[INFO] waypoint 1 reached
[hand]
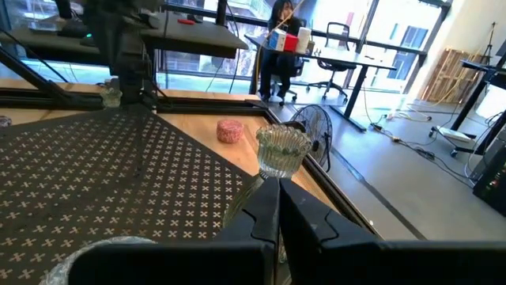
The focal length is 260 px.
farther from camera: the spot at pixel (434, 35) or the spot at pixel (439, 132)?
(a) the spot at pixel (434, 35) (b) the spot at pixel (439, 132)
(a) the spot at pixel (434, 35)

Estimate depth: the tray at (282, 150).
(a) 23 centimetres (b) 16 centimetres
(b) 16 centimetres

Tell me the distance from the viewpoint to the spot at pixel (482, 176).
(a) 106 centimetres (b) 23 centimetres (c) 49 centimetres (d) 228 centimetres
(d) 228 centimetres

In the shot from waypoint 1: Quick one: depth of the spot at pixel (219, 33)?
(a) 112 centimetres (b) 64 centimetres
(a) 112 centimetres

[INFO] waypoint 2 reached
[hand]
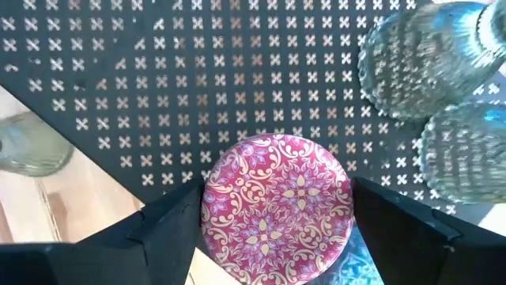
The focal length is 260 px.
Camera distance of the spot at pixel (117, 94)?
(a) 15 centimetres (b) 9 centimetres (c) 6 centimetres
(a) 15 centimetres

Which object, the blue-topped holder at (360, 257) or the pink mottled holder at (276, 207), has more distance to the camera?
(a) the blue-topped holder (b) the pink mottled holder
(a) the blue-topped holder

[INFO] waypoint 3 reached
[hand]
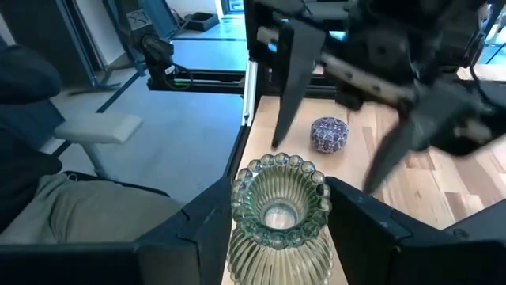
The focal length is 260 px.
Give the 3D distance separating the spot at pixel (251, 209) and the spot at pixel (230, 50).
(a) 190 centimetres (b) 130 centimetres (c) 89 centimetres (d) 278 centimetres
(d) 278 centimetres

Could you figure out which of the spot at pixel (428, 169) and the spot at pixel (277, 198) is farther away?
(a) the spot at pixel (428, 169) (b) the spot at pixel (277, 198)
(a) the spot at pixel (428, 169)

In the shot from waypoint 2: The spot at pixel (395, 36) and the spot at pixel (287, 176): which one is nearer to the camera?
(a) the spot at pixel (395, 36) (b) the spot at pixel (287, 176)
(b) the spot at pixel (287, 176)

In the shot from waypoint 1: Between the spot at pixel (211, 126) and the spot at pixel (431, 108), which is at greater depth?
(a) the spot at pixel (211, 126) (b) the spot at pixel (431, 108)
(b) the spot at pixel (431, 108)

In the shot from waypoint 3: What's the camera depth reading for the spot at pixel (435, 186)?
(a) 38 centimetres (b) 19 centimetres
(a) 38 centimetres

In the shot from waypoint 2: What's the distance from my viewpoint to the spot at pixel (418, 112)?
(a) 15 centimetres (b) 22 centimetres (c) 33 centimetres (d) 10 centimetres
(a) 15 centimetres

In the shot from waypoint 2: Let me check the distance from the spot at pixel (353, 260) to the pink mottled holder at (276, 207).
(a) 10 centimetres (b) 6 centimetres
(b) 6 centimetres

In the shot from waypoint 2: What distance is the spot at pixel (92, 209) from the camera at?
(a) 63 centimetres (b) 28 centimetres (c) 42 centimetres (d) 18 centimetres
(b) 28 centimetres

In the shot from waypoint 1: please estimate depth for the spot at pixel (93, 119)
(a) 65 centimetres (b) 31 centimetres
(b) 31 centimetres

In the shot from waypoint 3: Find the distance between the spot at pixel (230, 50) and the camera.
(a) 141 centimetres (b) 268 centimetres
(b) 268 centimetres

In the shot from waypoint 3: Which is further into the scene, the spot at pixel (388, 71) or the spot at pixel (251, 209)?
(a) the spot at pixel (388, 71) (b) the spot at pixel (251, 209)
(a) the spot at pixel (388, 71)

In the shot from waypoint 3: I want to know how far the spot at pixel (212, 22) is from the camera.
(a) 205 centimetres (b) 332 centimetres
(b) 332 centimetres

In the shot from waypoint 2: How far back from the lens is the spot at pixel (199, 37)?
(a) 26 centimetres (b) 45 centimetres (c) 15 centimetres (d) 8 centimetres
(c) 15 centimetres

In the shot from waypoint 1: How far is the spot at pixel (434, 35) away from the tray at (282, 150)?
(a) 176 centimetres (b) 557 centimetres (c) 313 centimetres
(b) 557 centimetres

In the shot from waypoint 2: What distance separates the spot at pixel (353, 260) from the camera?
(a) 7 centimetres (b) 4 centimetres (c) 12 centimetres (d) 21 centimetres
(c) 12 centimetres

